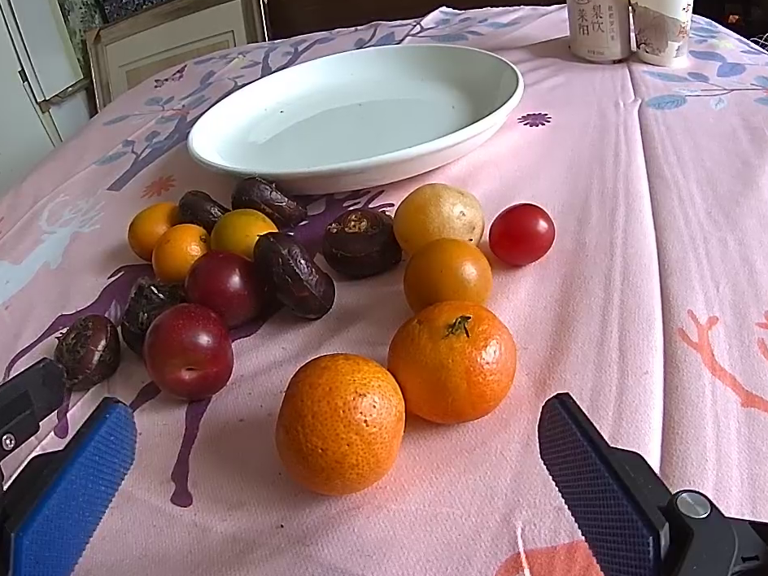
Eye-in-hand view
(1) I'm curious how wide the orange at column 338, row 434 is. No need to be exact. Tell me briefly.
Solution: About 4 cm, judging by the image.
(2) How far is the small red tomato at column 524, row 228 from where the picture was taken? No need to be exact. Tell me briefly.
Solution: Depth: 22 cm.
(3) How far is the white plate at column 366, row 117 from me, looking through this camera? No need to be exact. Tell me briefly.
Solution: 39 cm, roughly.
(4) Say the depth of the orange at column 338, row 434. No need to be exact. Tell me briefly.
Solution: 14 cm from the camera.
